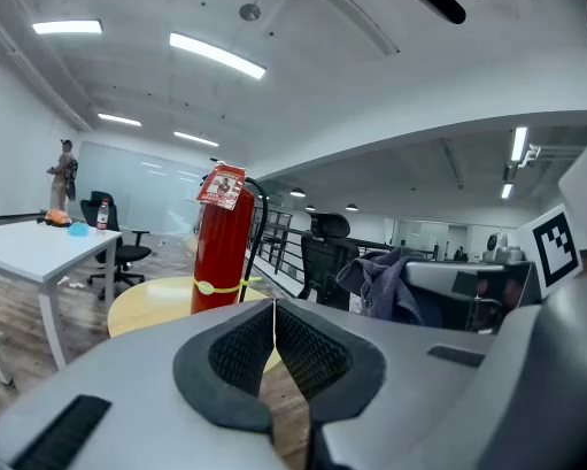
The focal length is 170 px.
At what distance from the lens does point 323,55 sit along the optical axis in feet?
6.121

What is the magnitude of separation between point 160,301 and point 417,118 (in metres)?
2.401

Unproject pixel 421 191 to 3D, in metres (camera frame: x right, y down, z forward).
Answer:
(4.284, -1.342, 5.086)

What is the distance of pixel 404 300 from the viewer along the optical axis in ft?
0.505

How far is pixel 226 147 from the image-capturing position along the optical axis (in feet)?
17.400

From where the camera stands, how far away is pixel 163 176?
4.221m

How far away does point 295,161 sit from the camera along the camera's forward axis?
306.6 centimetres

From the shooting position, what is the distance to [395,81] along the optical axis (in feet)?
4.902

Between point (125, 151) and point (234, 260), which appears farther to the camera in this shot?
point (125, 151)

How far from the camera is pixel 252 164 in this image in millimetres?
4914

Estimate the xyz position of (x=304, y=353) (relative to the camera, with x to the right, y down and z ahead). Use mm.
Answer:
(7, 65, 88)

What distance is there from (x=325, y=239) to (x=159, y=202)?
5299 mm

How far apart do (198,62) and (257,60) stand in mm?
1210

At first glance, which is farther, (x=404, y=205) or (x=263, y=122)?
(x=404, y=205)

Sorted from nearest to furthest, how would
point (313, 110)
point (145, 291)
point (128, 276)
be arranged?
point (145, 291), point (128, 276), point (313, 110)

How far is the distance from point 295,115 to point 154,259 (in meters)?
3.976

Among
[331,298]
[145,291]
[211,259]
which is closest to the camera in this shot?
[211,259]

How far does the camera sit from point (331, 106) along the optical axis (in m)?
2.386

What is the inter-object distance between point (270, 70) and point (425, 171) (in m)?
4.797

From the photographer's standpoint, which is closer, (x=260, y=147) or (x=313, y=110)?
(x=313, y=110)

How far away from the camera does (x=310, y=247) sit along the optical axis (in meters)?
1.278

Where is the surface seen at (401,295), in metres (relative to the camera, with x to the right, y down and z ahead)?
(0.107, 0.062, 0.159)

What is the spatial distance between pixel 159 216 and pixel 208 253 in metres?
5.439
